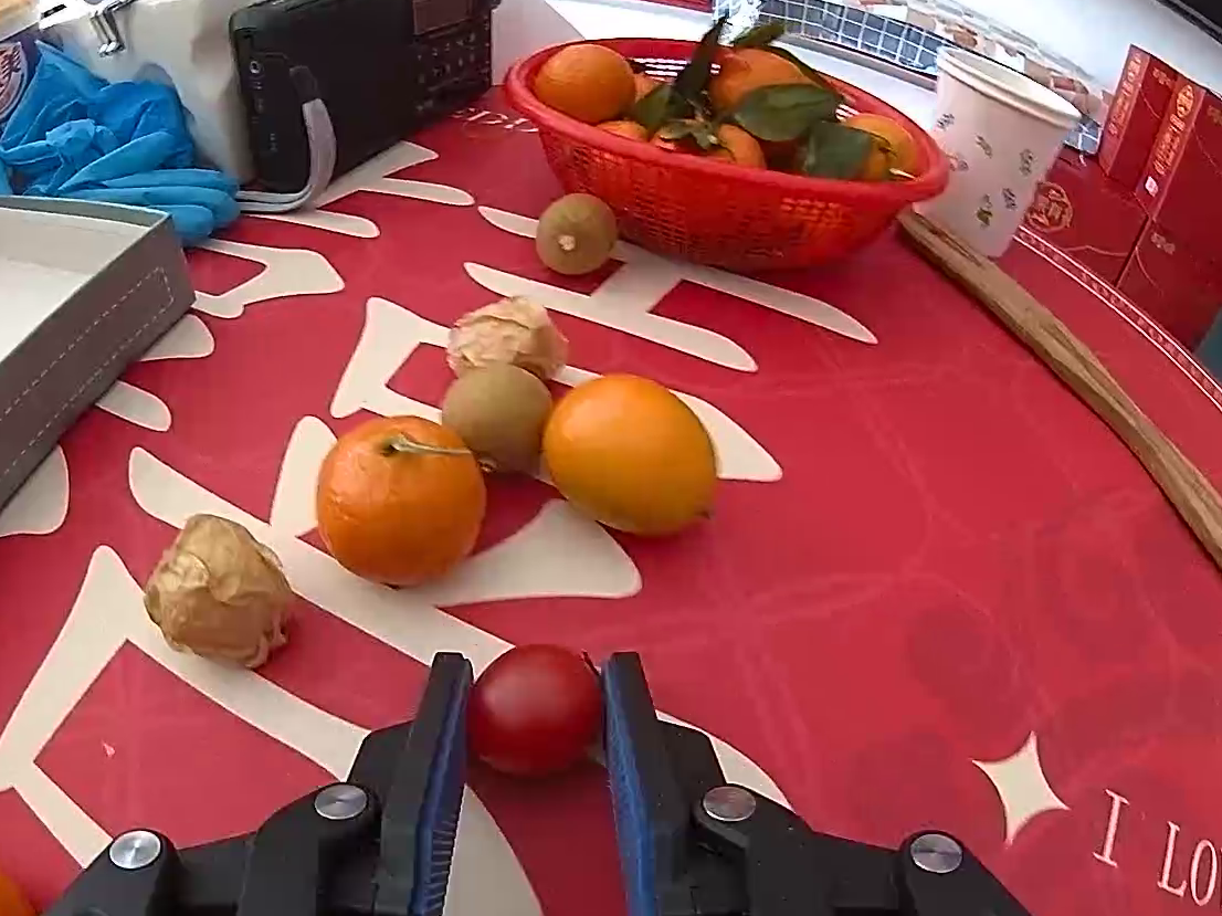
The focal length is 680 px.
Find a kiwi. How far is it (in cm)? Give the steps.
Location: (576, 233)
Opposite edges: (536, 234), (617, 234)
Span in the image = 617 − 536 = 81 px
Physical span ≈ 2.5 cm
Distance from the camera = focal length × physical span ÷ span in the image = 680 × 2.5 ÷ 81 = 21.0 cm
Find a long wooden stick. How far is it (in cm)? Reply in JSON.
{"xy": [993, 288], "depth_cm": 21.7}
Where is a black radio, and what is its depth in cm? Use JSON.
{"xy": [398, 44], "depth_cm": 25.0}
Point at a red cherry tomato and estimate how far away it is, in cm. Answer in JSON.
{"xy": [539, 702], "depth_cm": 10.8}
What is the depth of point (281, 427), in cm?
17.3
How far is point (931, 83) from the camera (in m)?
1.004
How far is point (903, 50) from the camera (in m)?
0.981
